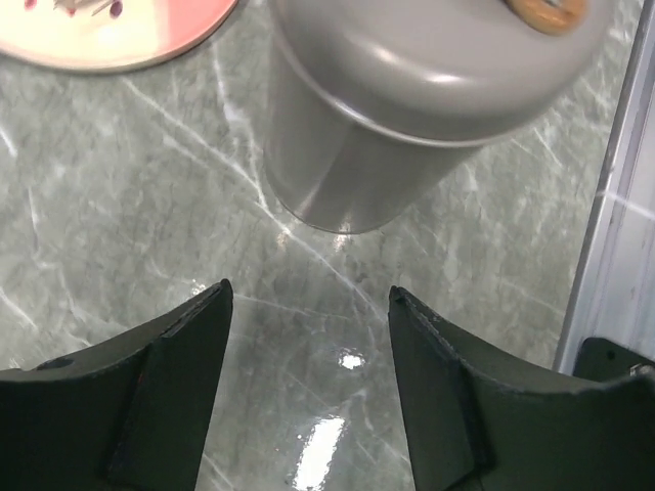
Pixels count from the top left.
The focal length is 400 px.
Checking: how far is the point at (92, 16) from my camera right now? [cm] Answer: The point at (92, 16) sits about 25.0 cm away.
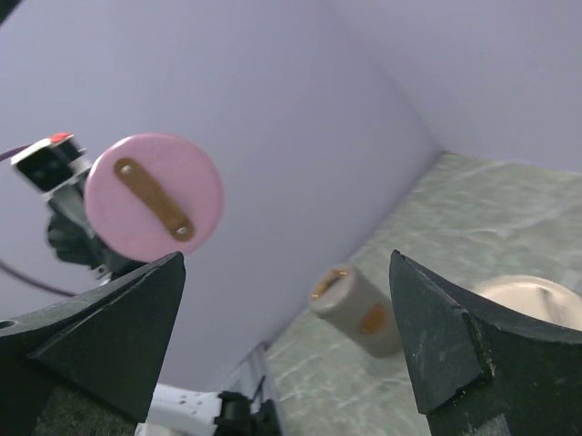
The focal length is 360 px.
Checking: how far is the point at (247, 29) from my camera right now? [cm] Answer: The point at (247, 29) sits about 76.2 cm away.
